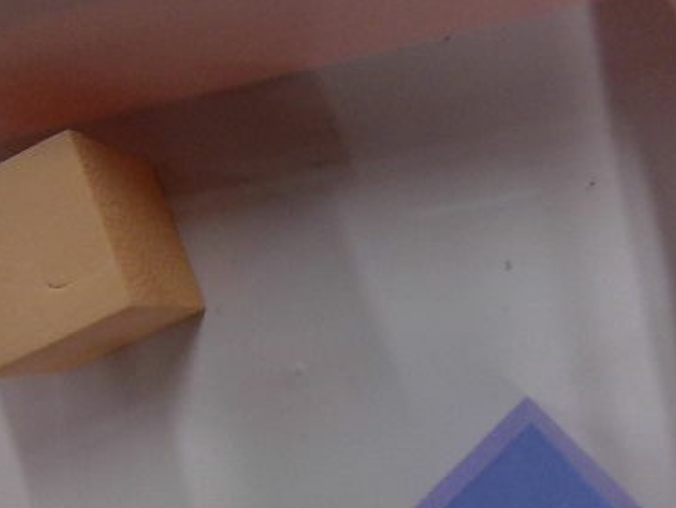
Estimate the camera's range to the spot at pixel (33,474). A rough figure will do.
32 cm
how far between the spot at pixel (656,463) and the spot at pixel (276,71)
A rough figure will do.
19 cm
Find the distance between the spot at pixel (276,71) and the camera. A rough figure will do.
31 cm
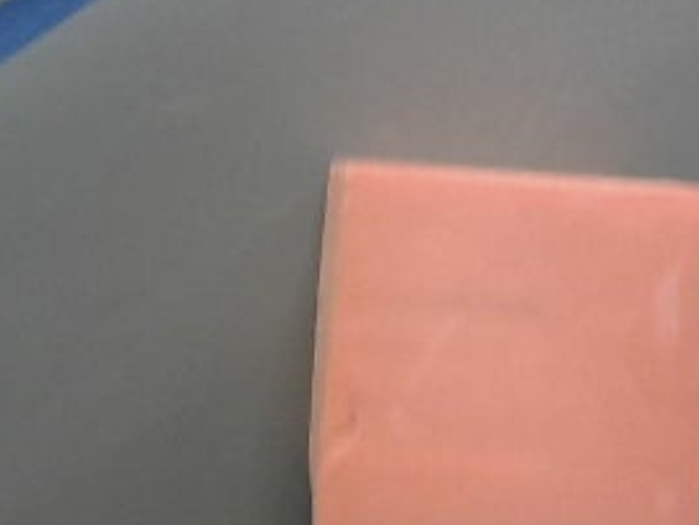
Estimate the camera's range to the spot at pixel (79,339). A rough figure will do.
25 cm
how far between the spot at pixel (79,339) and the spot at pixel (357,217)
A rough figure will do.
8 cm
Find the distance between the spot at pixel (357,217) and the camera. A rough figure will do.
19 cm
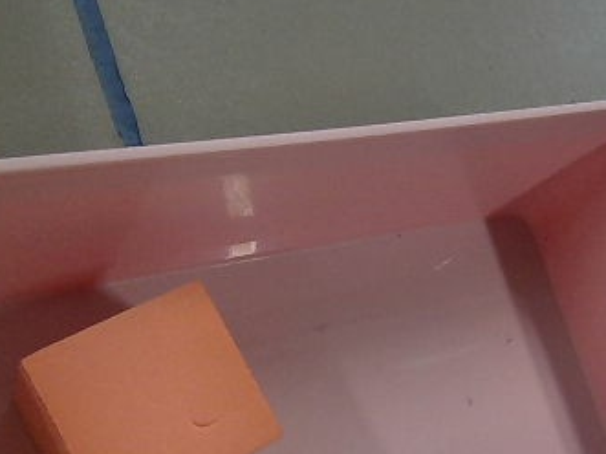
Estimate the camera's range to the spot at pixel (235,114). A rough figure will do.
39 cm
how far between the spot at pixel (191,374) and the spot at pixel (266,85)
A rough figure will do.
17 cm
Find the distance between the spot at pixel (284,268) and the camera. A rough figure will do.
37 cm
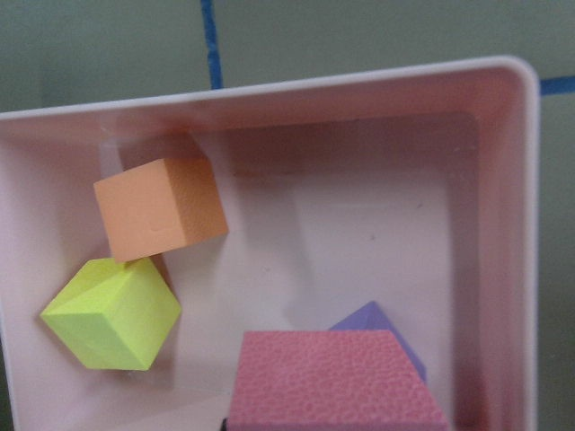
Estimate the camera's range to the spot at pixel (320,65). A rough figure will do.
29 cm
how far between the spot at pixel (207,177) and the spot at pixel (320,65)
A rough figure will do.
12 cm
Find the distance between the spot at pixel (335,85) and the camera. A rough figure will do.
20 cm
